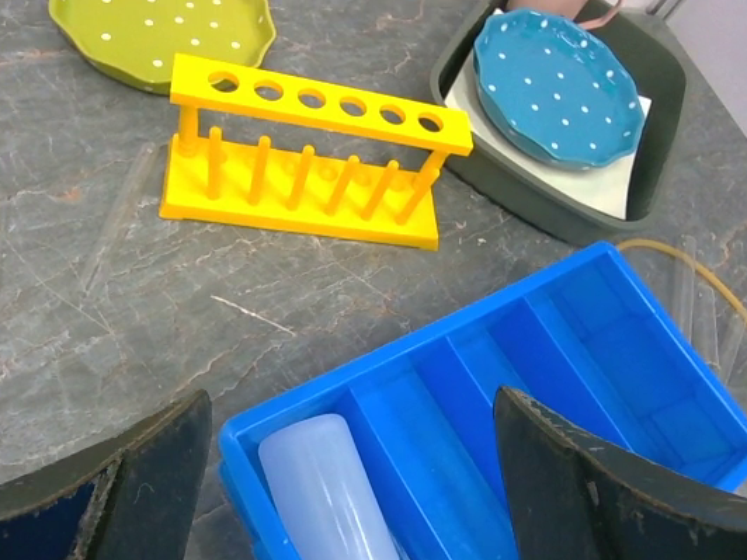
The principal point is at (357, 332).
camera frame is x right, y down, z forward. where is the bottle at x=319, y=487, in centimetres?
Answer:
[-2.2, 9.0, 31.8]
